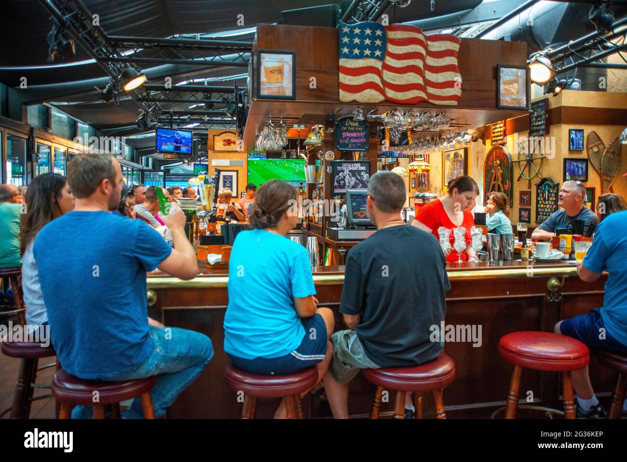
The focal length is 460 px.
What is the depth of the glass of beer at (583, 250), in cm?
321.7
